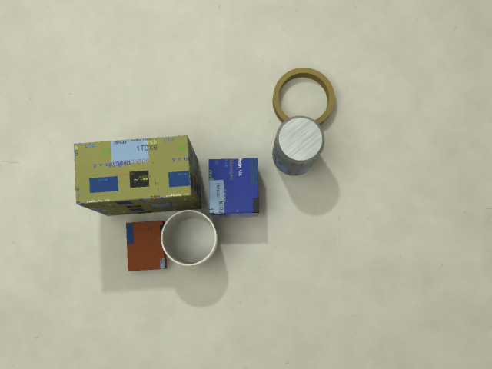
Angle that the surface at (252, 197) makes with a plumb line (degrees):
90
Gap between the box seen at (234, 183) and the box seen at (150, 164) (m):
0.016
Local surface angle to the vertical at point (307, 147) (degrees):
90
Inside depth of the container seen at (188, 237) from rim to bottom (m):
0.091
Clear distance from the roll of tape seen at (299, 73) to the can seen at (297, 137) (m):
0.005
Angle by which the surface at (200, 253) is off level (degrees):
0
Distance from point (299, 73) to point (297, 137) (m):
0.155
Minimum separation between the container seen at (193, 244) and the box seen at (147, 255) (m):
0.006
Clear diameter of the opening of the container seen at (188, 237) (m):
0.071
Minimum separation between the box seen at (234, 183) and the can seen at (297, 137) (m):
0.026
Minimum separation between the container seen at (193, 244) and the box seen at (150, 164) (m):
0.009
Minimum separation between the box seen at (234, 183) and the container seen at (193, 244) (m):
0.006
